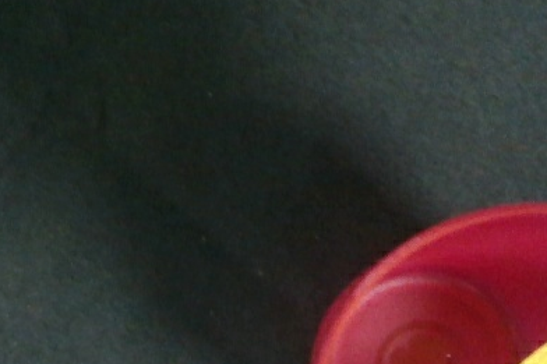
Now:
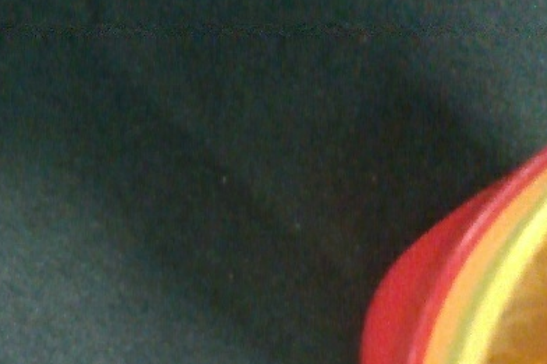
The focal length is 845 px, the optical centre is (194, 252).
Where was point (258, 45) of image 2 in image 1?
[227, 137]
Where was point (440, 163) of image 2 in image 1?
[366, 223]
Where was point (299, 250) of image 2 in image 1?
[262, 291]
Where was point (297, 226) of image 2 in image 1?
[260, 273]
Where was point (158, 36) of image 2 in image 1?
[151, 133]
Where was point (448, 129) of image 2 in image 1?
[371, 197]
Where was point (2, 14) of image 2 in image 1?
[32, 119]
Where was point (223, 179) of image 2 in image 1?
[203, 239]
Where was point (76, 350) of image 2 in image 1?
out of view
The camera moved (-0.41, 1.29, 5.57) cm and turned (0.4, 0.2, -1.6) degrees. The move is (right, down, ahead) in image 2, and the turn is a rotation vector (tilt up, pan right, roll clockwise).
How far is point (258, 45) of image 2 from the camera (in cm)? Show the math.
Match in image 1: (227, 137)
Lens distortion: small
Without the rotation = (227, 137) rotated by (-0.4, -0.2, 1.6) degrees = (227, 144)
Shift in y = 144 - 45 = 99 px
Pixels from centre = 144 - 252 = -108 px
Depth = (focal length · move down - pixels from centre · move ahead) / shift = (845 · 1.29 - (-108) · 5.57) / 99 = (1090.05 - (-601.56)) / 99 = 1691.61 / 99 = 17.1 cm
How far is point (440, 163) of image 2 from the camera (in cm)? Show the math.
Match in image 1: (366, 223)
Lens distortion: small
Without the rotation = (366, 223) rotated by (-0.4, -0.2, 1.6) degrees = (364, 234)
Shift in x = 364 - 440 = -76 px
Pixels from centre = 364 - 194 = 170 px
Depth = (focal length · move right - pixels from centre · move ahead) / shift = (845 · (-0.41) - 170 · 5.57) / (-76) = (-346.45 - 946.9) / (-76) = -1293.35 / (-76) = 17.0 cm
